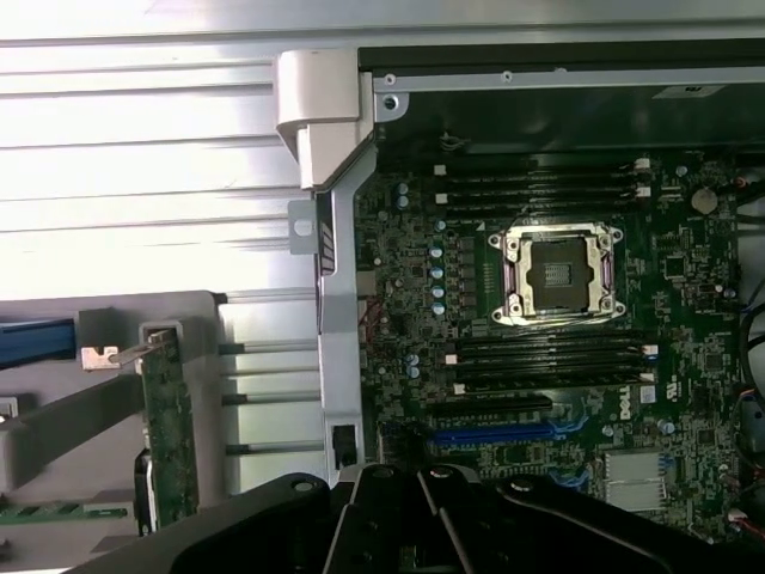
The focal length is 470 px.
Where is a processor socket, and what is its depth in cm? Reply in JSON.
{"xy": [558, 266], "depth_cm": 35.0}
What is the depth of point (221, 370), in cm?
36.6
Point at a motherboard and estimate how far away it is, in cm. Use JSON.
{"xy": [548, 298], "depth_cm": 35.0}
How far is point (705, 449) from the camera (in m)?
0.362
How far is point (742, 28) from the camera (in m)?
0.364
